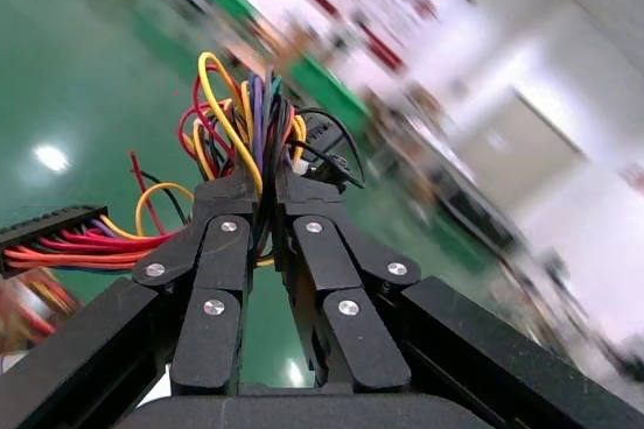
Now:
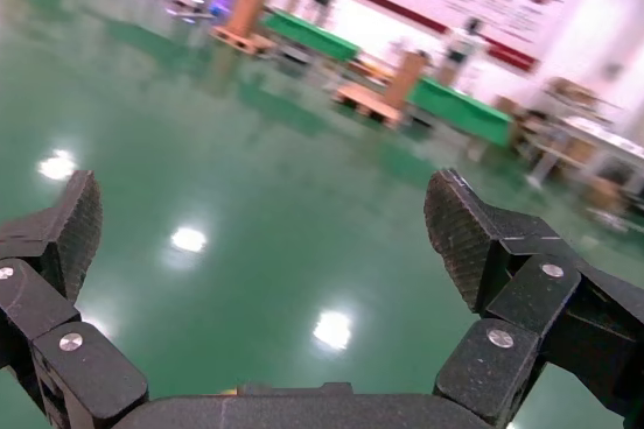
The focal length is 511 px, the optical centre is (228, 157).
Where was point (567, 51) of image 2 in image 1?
[429, 63]
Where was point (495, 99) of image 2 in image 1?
[361, 89]
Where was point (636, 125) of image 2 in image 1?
[463, 140]
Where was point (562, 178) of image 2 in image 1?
[398, 173]
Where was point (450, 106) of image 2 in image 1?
[321, 86]
